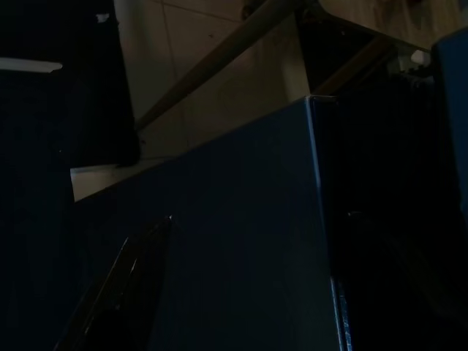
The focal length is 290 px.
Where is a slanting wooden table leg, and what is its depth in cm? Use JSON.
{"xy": [273, 11], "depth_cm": 53.1}
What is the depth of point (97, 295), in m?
0.07
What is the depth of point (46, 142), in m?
0.79
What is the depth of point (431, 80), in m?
0.11
